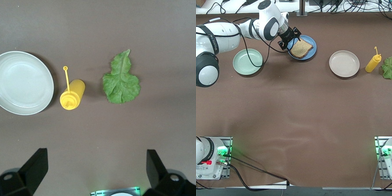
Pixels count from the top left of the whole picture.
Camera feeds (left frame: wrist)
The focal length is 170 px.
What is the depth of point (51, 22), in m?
0.483
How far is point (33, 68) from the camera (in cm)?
51.3
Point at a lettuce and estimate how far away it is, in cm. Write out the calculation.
Position in the image: (120, 79)
Endpoints: (113, 59), (126, 101)
Span in the image = √((126 − 113)² + (101 − 59)²) = 44 px
Actual span ≈ 14.3 cm
Distance = focal length × actual span ÷ span in the image = 170 × 14.3 ÷ 44 = 55.2 cm
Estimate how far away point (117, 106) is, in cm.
55.9
